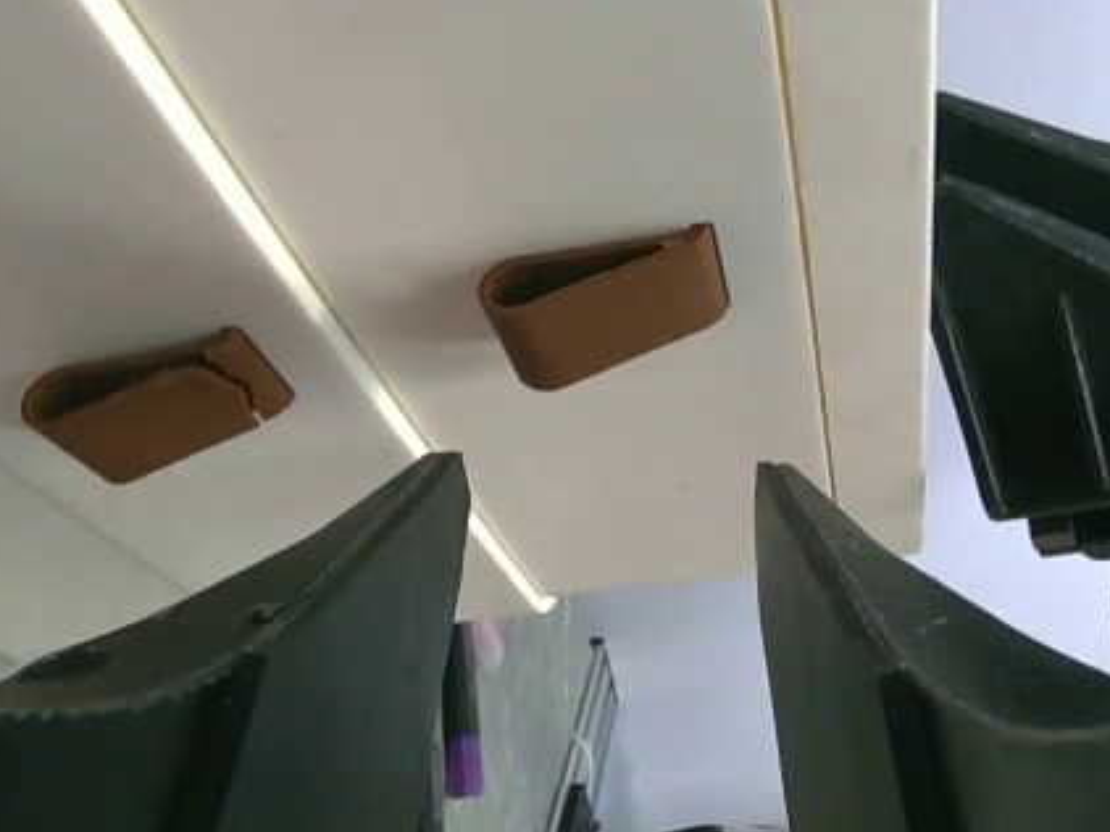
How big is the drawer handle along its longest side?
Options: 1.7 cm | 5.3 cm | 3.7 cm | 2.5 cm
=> 3.7 cm
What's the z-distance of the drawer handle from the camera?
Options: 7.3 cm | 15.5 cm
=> 15.5 cm
